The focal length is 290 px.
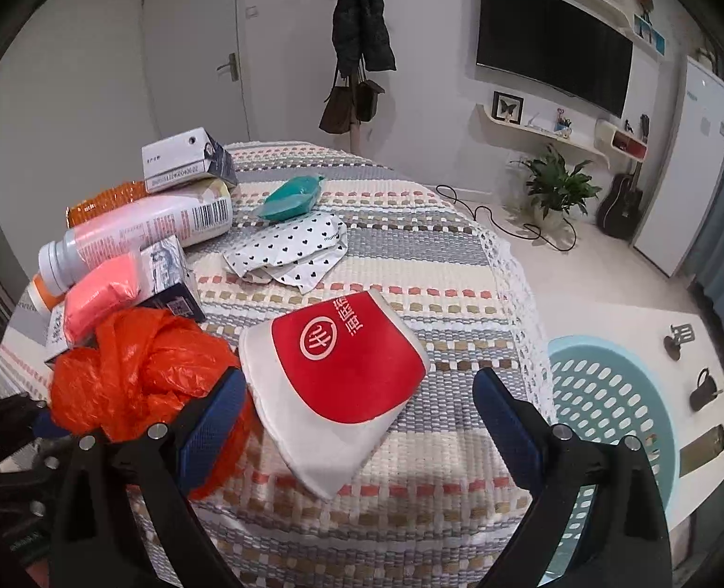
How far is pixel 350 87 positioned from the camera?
43.49 inches

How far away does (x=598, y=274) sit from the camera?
1299 mm

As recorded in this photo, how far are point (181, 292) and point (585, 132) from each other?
2187 mm

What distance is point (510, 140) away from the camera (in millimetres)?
1426

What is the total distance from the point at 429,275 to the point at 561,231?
189.1 centimetres

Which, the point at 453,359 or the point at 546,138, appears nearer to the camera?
the point at 453,359

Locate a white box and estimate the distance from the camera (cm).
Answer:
(185, 161), 16.5 cm

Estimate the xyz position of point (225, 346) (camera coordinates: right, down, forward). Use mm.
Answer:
(-66, 26, 128)

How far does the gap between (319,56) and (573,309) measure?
1894 millimetres

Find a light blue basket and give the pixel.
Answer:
(616, 411)

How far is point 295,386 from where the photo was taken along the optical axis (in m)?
0.115

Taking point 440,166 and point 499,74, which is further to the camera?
point 440,166

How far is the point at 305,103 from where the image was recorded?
1435mm

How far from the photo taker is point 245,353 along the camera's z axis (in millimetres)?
130

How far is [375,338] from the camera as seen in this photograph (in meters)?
0.113

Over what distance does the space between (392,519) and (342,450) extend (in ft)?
0.146

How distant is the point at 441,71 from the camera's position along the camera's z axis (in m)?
1.202

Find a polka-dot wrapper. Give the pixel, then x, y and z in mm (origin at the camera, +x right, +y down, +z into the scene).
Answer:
(288, 252), at (-50, -28, 190)

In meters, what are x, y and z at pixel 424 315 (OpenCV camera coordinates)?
(0.039, 0.014, 0.179)

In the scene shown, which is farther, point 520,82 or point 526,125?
point 526,125
